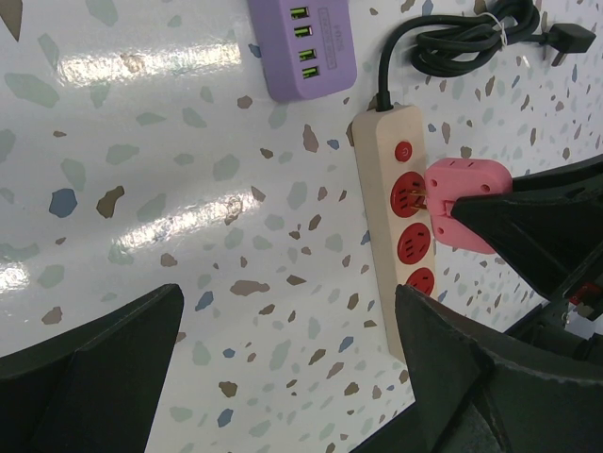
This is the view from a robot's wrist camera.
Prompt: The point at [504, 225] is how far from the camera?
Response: 8.7 inches

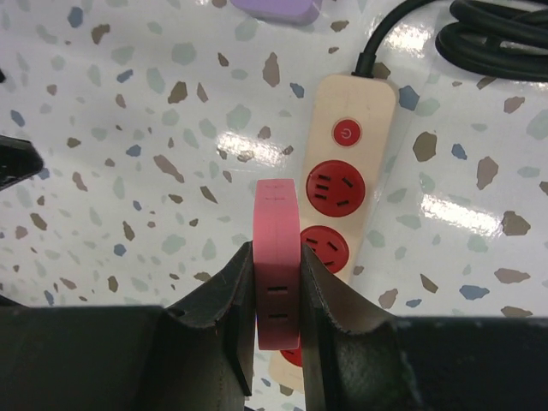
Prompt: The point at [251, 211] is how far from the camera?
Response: 10.5 inches

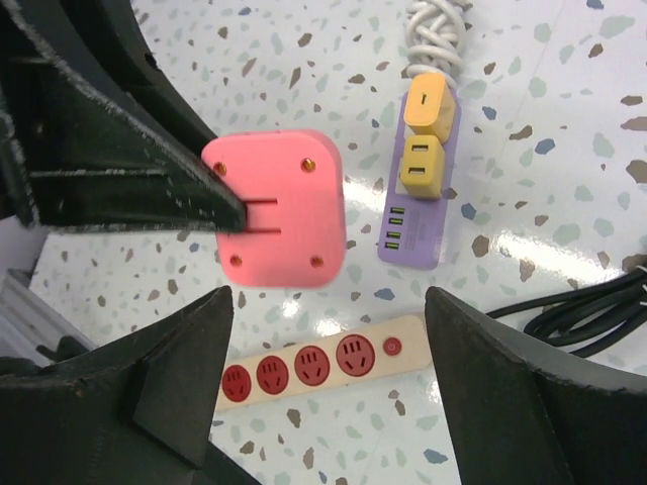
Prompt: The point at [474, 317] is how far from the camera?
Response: 4.3 inches

